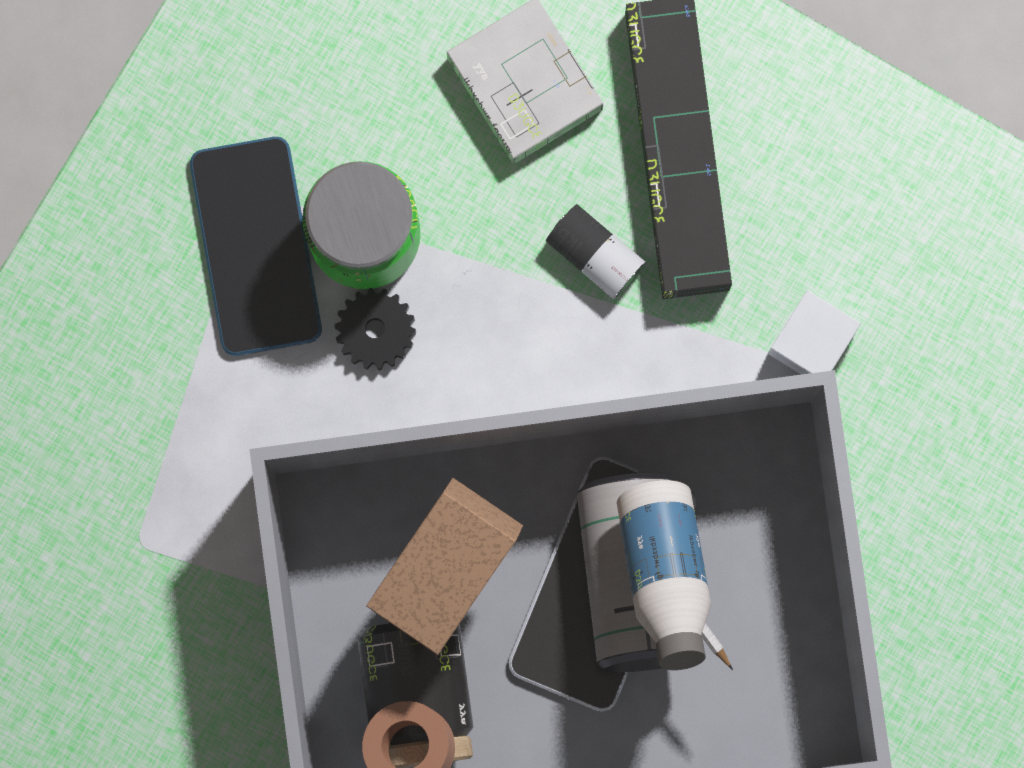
<question>The box at 678,148 is how far from the camera?
A) 1.25 m
B) 5.91 m
C) 2.71 m</question>
<answer>C</answer>
<question>Depth estimate for the jar at 361,225, please.
A) 1.24 m
B) 12.08 m
C) 2.65 m
D) 5.66 m</question>
<answer>C</answer>
<question>please estimate depth for the block at 814,336
A) 2.70 m
B) 1.90 m
C) 3.84 m</question>
<answer>A</answer>
<question>How much distance separates the camera from the spot at pixel 393,538?
A) 12.38 m
B) 4.51 m
C) 2.72 m
D) 7.47 m</question>
<answer>C</answer>
<question>How far does the spot at pixel 864,754 lie from the point of view of this shot?
A) 8.21 m
B) 4.69 m
C) 2.68 m</question>
<answer>C</answer>
<question>What's the distance from my viewpoint to the spot at pixel 885,739?
A) 2.59 m
B) 3.89 m</question>
<answer>A</answer>
